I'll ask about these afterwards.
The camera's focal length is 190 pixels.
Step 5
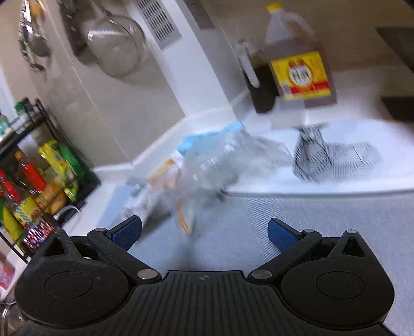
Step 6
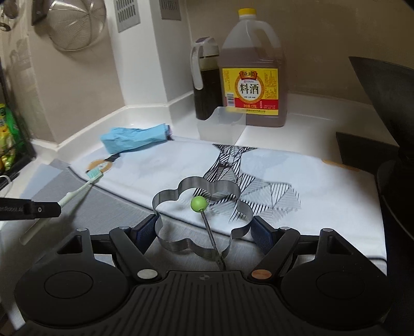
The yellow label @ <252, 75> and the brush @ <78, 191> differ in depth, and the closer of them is the brush.
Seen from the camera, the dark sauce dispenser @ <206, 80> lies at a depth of 15 inches.
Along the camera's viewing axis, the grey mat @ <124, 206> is 9 inches out.
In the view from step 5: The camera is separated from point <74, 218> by 19 inches.
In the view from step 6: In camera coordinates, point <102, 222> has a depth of 8 inches.
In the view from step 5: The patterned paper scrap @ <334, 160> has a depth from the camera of 8 inches.
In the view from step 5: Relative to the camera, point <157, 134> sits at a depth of 18 inches.
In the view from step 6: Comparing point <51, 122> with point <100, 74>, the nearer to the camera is point <51, 122>.
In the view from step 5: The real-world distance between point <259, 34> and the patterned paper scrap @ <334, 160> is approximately 16 inches.
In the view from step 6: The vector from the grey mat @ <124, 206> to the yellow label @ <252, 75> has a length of 13 inches.
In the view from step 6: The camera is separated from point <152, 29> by 12 inches.
